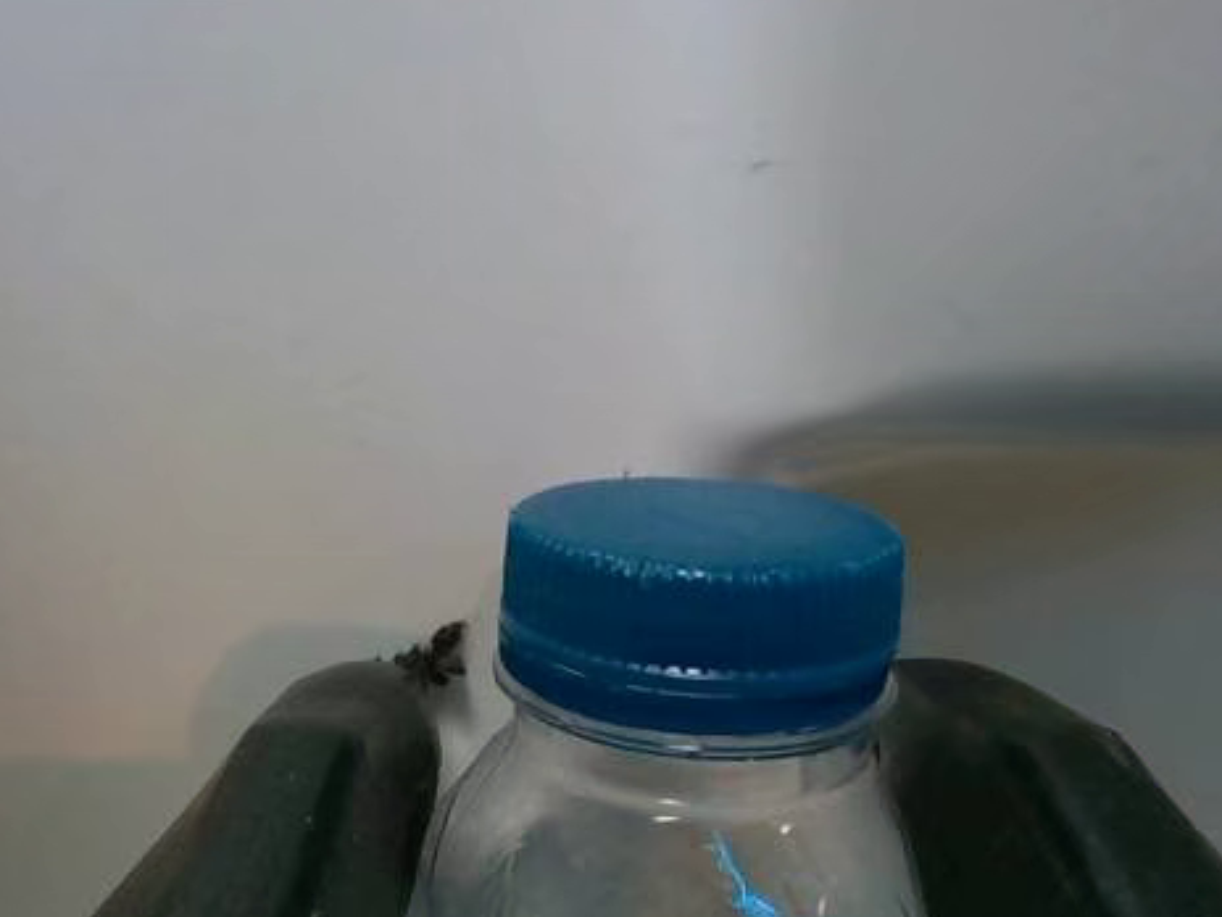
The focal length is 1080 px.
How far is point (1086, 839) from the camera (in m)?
0.065
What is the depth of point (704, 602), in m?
0.069
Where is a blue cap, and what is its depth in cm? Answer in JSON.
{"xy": [672, 604], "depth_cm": 6.9}
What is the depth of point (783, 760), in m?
0.077
